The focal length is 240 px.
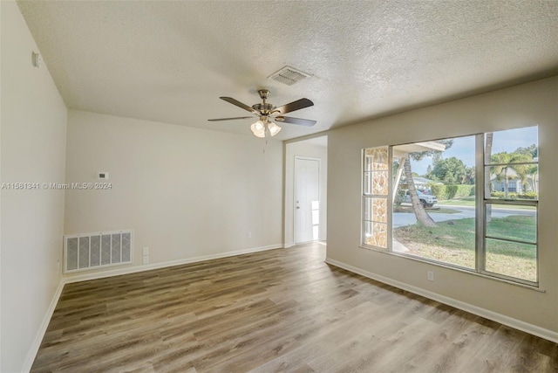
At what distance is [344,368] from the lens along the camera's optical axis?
77.5 inches

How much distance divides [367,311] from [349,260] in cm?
144

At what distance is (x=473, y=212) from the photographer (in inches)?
115

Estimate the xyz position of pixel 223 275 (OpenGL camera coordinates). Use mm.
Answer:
(-892, -1433, -3936)

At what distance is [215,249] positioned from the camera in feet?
16.0

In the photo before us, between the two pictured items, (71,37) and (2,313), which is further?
(71,37)

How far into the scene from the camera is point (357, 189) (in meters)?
4.15

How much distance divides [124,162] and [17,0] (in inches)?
108

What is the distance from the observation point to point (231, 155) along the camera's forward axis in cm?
506

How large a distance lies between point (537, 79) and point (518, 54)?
0.72 m

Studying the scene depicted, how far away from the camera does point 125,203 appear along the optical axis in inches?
157

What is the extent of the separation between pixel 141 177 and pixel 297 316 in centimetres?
328

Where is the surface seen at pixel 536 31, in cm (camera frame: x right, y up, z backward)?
(181, 108, -171)

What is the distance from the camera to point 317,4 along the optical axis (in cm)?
149

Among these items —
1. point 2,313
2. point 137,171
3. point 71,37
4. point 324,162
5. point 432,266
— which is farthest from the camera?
point 324,162

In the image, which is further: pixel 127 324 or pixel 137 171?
pixel 137 171

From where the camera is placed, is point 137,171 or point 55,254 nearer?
point 55,254

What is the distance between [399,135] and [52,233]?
462cm

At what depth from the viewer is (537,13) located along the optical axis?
60.9 inches

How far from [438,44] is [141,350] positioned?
352 centimetres

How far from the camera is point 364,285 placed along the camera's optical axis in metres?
3.62

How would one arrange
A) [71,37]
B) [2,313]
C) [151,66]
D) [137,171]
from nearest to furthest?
[2,313], [71,37], [151,66], [137,171]

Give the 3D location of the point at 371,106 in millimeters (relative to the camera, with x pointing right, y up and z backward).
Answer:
(1252, 1082, -3293)
